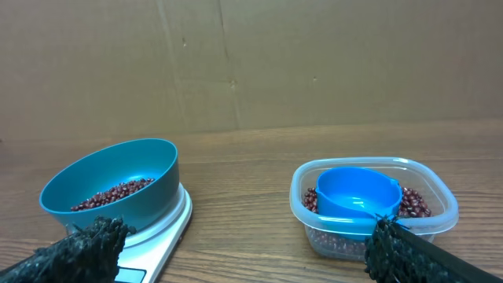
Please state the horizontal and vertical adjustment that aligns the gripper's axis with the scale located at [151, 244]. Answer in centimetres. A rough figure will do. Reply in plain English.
To line the gripper up with the scale located at [151, 244] in its own frame, it should move 12cm to the left and 18cm down.
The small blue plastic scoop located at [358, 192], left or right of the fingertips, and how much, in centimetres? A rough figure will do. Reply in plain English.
Measured left/right from the fingertips, the small blue plastic scoop located at [358, 192] sits 13cm to the right.
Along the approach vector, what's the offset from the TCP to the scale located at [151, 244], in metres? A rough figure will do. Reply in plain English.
The gripper's remaining advance to be level with the scale located at [151, 244] is 0.16m.
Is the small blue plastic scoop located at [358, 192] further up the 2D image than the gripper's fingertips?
Yes.
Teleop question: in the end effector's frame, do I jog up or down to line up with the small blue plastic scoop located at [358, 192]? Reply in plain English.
In gripper coordinates, pointing straight at the small blue plastic scoop located at [358, 192] requires the gripper to move down.
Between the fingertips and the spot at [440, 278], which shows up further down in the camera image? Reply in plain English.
In the camera image, the spot at [440, 278] appears further down.
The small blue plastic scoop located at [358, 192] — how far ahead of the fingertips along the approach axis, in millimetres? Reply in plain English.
Ignoring sideways offset, the small blue plastic scoop located at [358, 192] is ahead of the fingertips along the approach axis by 188mm.
